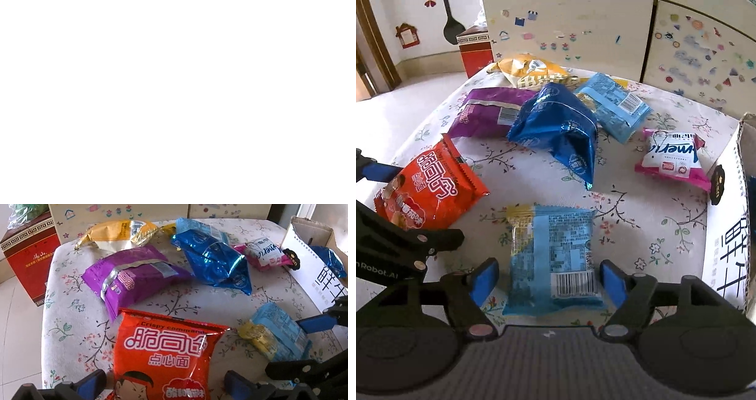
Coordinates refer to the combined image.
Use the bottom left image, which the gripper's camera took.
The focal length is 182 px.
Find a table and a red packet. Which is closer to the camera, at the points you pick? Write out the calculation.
Table: pixel (70, 321), depth ~ 17.9 cm
Red packet: pixel (167, 374), depth ~ 11.7 cm
Compare the depths: 11.7 < 17.9
Closer: red packet
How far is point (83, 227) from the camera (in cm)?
27.2
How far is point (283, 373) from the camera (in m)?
0.123
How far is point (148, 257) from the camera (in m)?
0.199
